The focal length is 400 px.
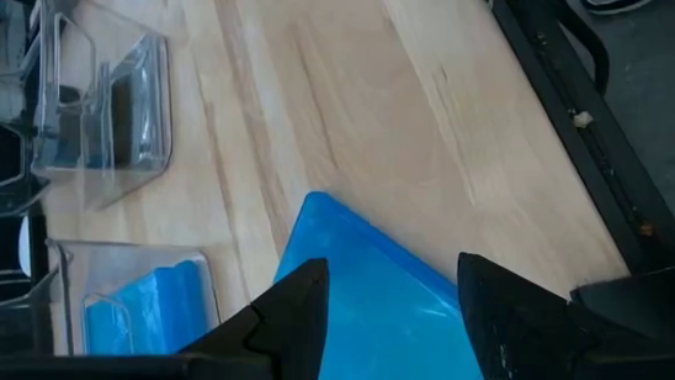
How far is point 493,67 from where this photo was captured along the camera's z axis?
0.593 feet

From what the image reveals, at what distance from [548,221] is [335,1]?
18.2 cm

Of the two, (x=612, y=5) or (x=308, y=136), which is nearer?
(x=308, y=136)

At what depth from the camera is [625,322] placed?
13.7 cm

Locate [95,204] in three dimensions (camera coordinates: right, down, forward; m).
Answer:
(-0.295, 0.017, 0.495)

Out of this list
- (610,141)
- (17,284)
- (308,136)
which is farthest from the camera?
(17,284)

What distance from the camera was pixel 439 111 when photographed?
19.8 centimetres

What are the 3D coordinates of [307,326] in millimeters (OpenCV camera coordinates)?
(-6, 26, 77)

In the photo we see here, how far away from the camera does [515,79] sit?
17.4 centimetres

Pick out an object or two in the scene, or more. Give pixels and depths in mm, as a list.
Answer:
- blue lid [362, 302]: 208 mm

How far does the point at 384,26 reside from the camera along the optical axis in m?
0.22

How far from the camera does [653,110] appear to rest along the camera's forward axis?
0.64m

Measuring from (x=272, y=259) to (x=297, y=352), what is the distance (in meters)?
0.21

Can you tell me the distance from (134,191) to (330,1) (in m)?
0.31

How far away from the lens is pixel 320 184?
25.1 centimetres

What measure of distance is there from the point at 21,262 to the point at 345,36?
2175mm

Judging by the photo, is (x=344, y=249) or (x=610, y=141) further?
(x=344, y=249)

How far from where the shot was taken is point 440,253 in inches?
7.63
